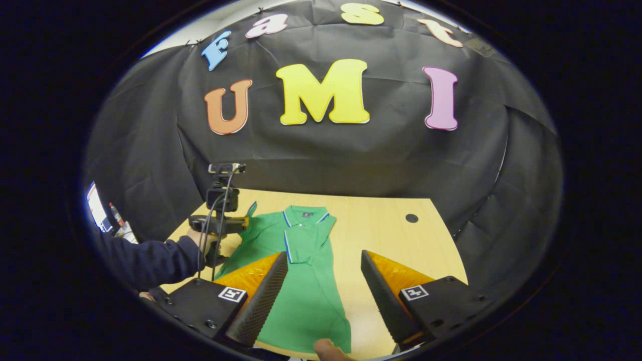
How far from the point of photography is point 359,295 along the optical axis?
30.2 cm

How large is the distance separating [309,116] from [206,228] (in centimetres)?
55.4

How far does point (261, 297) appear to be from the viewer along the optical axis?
2.76 inches

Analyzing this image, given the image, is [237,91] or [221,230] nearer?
[221,230]

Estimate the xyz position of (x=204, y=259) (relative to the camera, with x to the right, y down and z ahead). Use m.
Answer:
(-0.264, 0.191, 0.250)

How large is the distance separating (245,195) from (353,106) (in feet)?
2.27

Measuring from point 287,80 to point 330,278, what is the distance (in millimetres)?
790

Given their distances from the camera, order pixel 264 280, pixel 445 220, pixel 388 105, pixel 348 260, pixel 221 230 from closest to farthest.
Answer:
1. pixel 264 280
2. pixel 221 230
3. pixel 348 260
4. pixel 388 105
5. pixel 445 220

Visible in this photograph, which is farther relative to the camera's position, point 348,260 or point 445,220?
point 445,220

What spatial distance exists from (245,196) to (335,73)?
2.478 feet

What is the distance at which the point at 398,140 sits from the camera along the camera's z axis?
560mm

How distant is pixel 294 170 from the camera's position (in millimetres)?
714

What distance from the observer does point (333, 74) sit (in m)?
0.48

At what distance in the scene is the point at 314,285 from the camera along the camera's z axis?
335 millimetres

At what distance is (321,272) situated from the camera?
0.38 meters

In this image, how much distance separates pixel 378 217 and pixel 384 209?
6.9cm

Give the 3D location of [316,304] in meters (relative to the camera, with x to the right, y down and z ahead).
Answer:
(-0.014, 0.321, 0.280)

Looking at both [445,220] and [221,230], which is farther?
[445,220]

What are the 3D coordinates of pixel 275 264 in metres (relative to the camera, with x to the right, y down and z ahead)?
(-0.039, 0.076, 0.116)

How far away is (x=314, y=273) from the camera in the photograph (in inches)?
14.63

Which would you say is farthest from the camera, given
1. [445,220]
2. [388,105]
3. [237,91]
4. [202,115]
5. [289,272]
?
[445,220]

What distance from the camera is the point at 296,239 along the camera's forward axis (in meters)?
0.49

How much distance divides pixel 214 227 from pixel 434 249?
2.062ft
